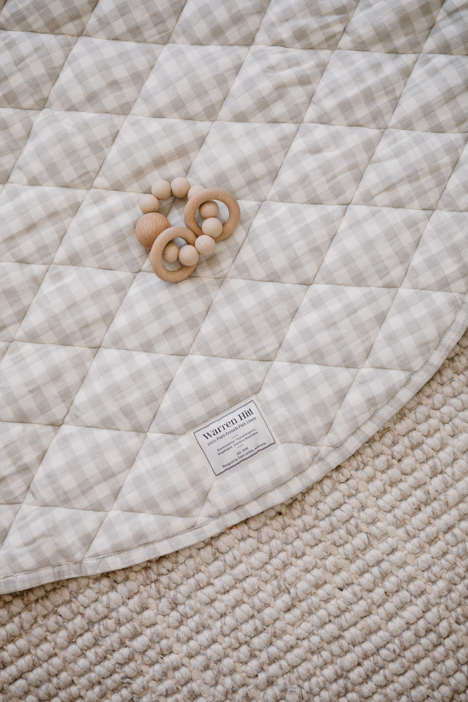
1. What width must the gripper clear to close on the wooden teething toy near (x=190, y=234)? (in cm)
8.3 centimeters
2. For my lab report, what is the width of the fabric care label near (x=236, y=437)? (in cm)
6.0 centimeters
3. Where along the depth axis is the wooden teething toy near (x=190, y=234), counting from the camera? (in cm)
47.3 centimeters
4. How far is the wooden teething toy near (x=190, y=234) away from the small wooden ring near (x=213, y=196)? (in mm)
35 millimeters
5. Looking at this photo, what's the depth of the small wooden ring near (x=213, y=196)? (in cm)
46.8 centimeters
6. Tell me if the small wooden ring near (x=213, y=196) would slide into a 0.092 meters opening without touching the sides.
yes
